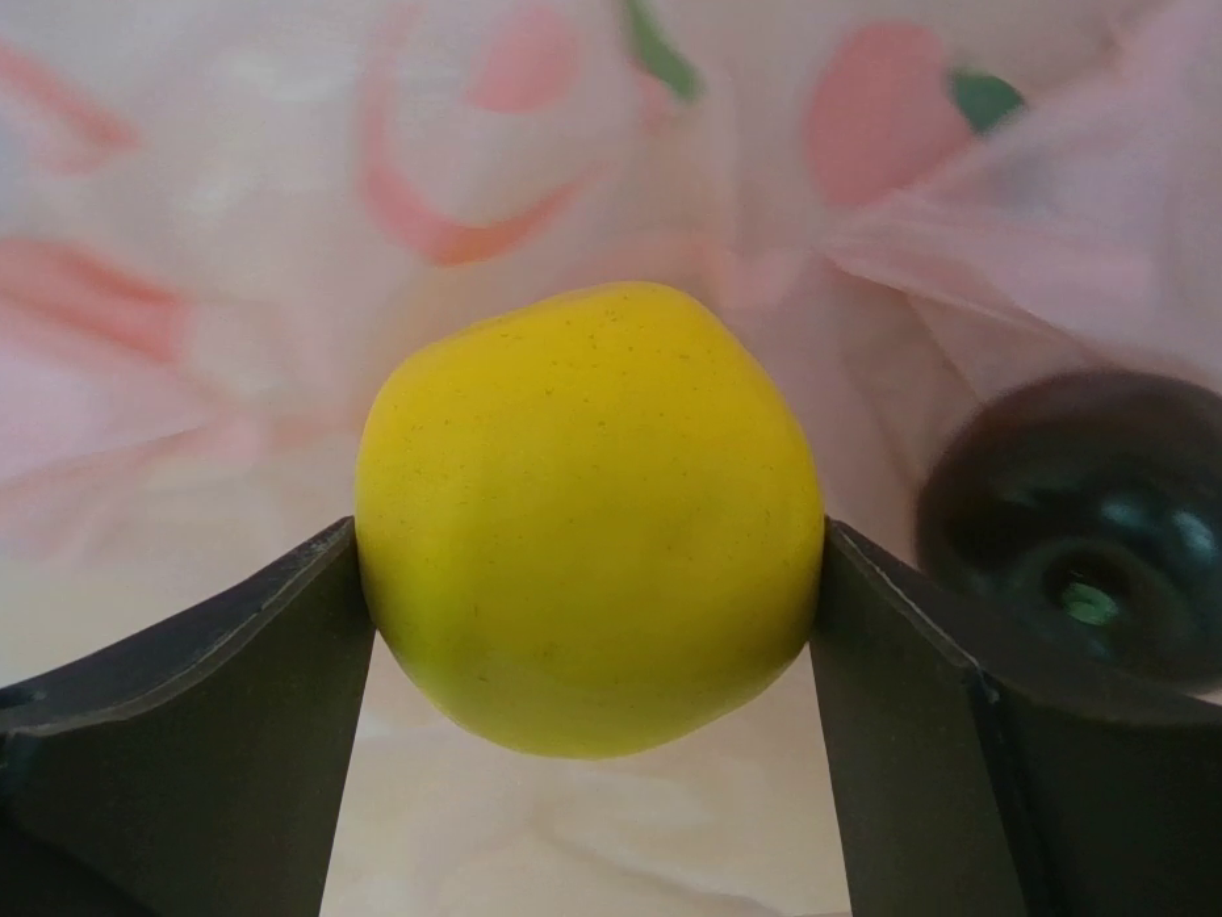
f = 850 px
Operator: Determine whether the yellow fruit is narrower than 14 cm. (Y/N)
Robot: Y
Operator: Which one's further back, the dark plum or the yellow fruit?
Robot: dark plum
